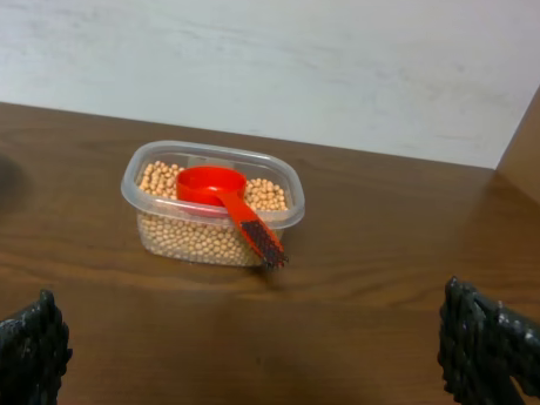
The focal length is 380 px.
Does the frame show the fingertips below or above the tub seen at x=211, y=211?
Below.
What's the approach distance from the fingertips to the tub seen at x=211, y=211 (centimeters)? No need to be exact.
20
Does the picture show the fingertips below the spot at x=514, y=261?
Yes.
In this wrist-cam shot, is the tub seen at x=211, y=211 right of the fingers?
No.
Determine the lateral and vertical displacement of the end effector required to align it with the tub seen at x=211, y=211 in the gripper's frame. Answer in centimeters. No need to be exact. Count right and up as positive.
[-3, -7]
